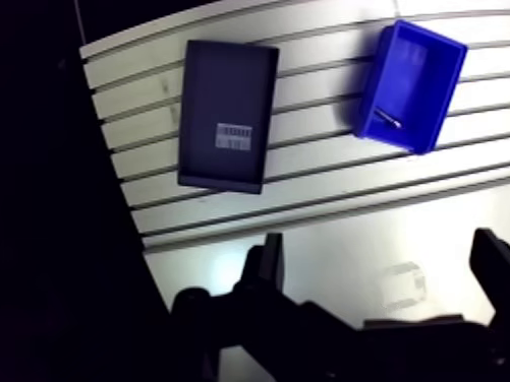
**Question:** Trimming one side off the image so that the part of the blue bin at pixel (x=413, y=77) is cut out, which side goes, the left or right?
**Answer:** right

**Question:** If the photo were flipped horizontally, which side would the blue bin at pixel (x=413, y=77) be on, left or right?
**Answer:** left

